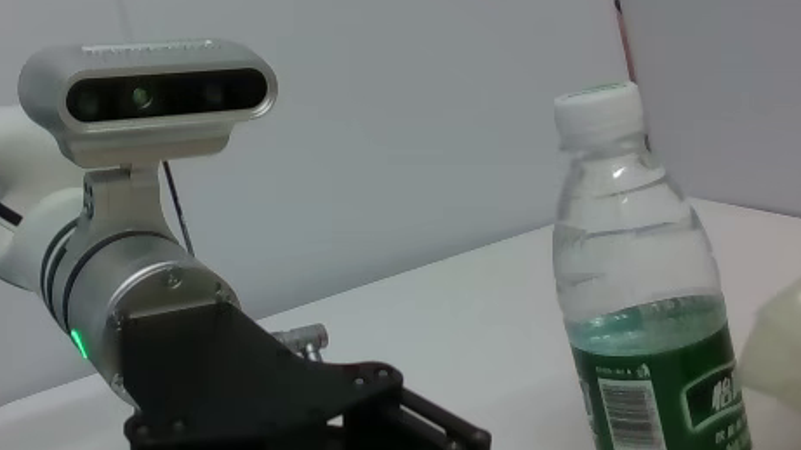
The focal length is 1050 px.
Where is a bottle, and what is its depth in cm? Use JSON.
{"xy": [636, 278], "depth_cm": 39.0}
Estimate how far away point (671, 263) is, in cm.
38.9
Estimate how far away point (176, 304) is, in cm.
38.5
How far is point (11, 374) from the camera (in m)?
0.83
